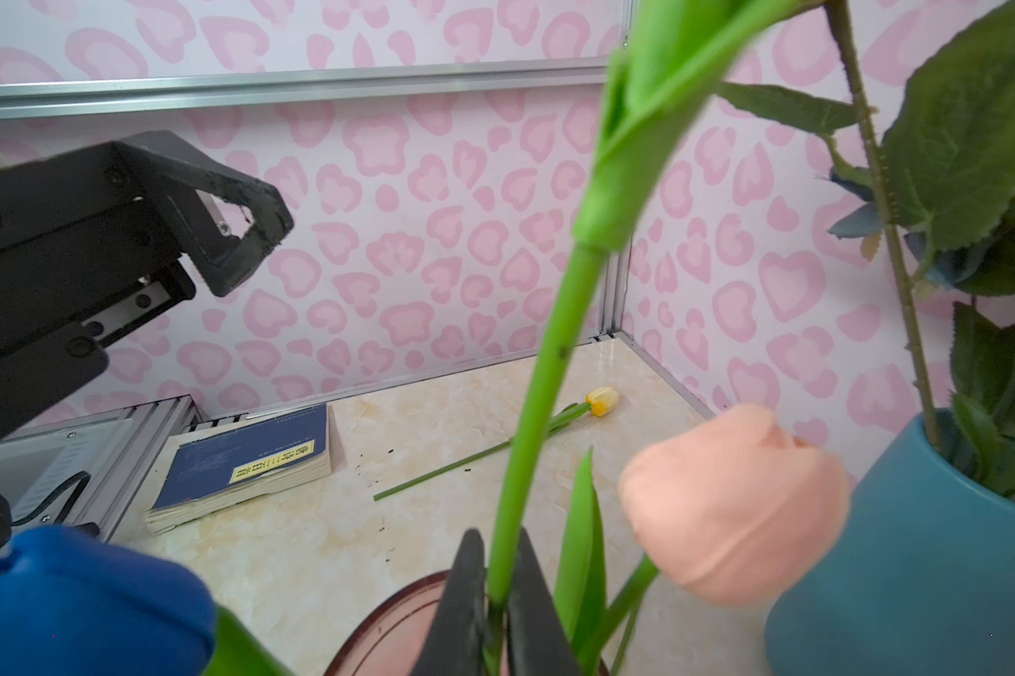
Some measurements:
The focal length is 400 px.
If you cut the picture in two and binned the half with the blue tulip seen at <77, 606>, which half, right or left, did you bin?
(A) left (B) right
(A) left
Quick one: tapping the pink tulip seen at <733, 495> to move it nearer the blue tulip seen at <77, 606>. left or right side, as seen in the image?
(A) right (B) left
(A) right
